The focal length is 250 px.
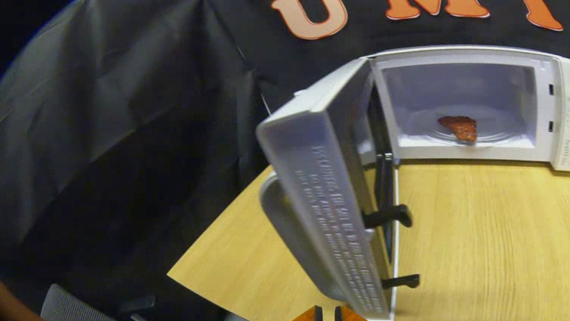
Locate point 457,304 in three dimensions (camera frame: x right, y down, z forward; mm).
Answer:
(186, 171, 174)

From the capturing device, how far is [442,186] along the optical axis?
1.180 feet

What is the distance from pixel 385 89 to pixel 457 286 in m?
0.37

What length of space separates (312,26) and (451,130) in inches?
28.18

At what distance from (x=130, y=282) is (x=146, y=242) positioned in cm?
18.1

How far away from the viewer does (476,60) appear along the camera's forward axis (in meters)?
0.27

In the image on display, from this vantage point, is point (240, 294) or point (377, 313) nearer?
point (377, 313)

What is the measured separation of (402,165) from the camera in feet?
1.47

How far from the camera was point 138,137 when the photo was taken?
715 mm

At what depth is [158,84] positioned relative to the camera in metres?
0.75

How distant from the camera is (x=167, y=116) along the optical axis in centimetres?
79.7

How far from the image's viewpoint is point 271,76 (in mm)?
1063

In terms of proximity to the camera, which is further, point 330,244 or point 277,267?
point 277,267

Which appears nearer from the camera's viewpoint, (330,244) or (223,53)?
(330,244)

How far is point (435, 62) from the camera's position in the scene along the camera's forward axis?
314 mm

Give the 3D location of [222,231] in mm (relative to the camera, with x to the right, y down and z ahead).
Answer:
(-139, 167, 499)

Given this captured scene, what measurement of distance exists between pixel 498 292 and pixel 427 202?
0.677 ft
